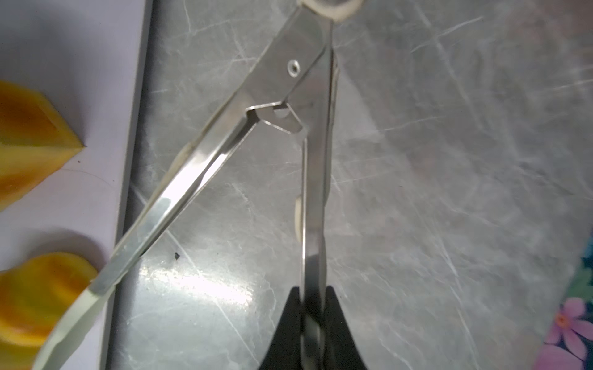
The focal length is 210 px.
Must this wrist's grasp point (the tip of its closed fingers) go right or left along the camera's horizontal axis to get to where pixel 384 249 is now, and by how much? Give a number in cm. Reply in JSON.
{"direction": "right", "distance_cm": 6.7}

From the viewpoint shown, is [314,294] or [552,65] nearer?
[314,294]

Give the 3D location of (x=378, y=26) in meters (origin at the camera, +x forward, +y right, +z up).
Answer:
(0.163, 0.053, 0.112)

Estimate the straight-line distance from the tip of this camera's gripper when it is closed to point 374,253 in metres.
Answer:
0.11

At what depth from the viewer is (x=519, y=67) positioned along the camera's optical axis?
17.4cm

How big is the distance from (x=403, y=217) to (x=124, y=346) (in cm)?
26.3

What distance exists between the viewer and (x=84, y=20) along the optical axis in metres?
0.15

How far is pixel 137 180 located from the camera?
16.3 centimetres

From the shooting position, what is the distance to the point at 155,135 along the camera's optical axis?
0.526 feet

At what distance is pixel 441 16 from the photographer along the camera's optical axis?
165mm

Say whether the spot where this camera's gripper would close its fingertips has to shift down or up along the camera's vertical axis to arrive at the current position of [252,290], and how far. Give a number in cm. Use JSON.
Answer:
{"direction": "down", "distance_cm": 4.1}

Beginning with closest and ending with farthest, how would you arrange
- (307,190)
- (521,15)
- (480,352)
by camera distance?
(307,190) → (521,15) → (480,352)

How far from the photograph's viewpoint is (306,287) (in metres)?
0.07

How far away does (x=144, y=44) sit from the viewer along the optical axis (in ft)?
0.49

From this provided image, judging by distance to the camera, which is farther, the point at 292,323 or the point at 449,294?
the point at 449,294

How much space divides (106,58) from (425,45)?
24.1 cm

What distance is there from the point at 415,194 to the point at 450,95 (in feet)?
0.27

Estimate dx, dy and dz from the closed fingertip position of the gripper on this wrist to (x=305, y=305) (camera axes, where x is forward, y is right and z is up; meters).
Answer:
(-0.021, -0.001, 0.008)

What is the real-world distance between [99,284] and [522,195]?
299 millimetres

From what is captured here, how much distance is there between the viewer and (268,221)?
0.17m

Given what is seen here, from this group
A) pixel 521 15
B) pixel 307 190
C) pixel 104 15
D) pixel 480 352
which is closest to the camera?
pixel 307 190

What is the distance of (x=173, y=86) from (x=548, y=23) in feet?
1.01

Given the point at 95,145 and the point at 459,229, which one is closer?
the point at 95,145

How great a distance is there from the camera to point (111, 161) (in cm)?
15.8

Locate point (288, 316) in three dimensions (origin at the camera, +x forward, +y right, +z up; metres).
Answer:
(0.072, -0.008, -0.045)

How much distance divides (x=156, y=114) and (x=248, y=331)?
0.19m

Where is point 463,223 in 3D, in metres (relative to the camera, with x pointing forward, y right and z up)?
(0.187, 0.137, -0.038)
